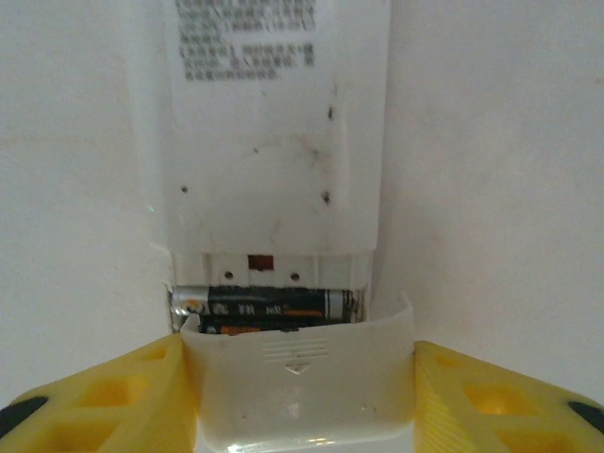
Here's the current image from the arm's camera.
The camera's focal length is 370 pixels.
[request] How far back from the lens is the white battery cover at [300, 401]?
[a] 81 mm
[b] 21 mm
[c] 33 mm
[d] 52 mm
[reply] a
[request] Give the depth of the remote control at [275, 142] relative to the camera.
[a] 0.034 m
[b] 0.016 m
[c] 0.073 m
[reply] c
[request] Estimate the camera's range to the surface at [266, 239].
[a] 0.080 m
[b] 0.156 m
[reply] a
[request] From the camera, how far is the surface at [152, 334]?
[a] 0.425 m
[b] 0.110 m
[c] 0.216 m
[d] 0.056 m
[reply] b
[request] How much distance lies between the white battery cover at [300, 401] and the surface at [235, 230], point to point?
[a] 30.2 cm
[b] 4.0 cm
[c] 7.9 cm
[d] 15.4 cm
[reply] b
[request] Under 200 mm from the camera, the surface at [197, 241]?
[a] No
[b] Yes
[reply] b
